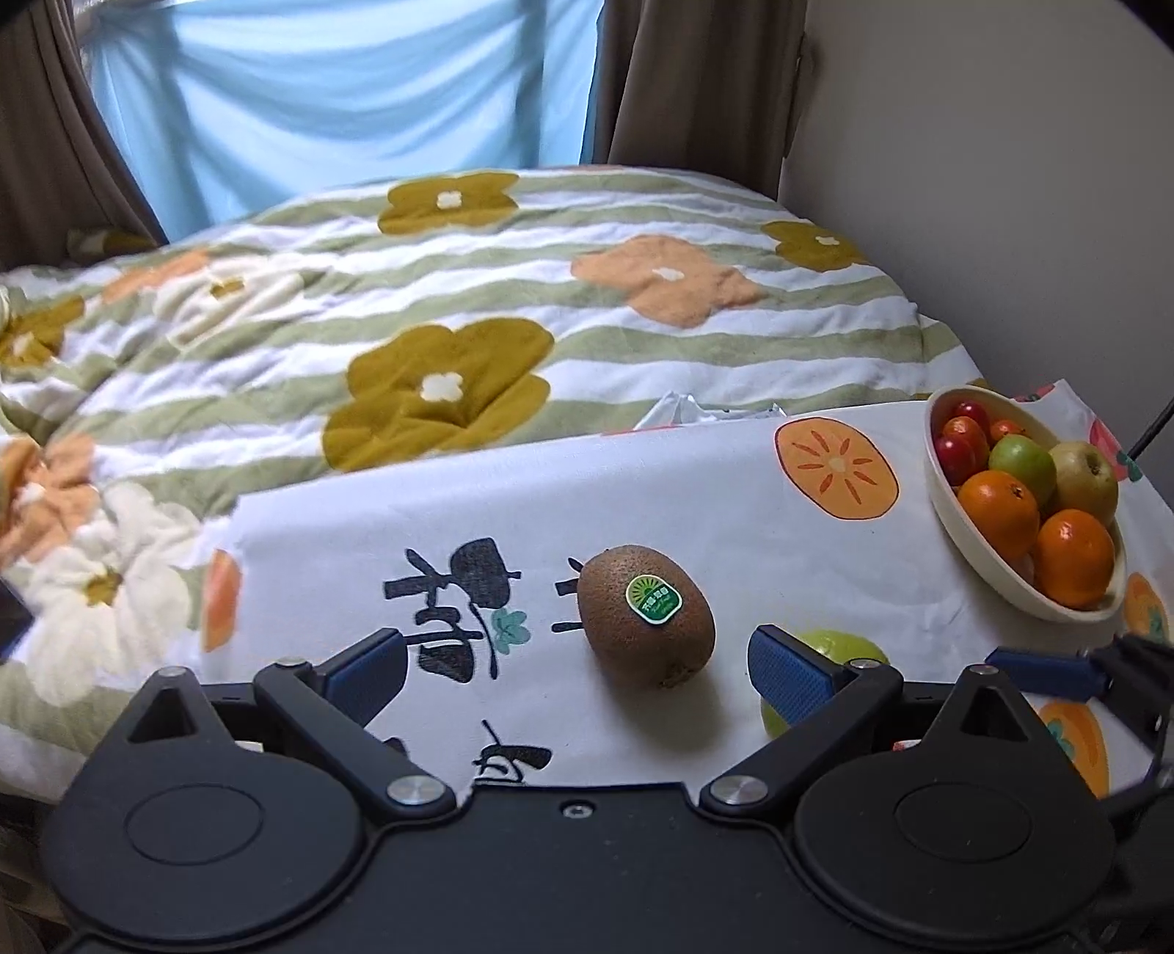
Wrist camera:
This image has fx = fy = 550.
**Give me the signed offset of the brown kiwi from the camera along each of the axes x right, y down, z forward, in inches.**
[1.0, 2.1, 7.7]

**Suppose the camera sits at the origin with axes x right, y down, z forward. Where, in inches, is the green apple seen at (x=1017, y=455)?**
[10.9, -1.3, 10.2]

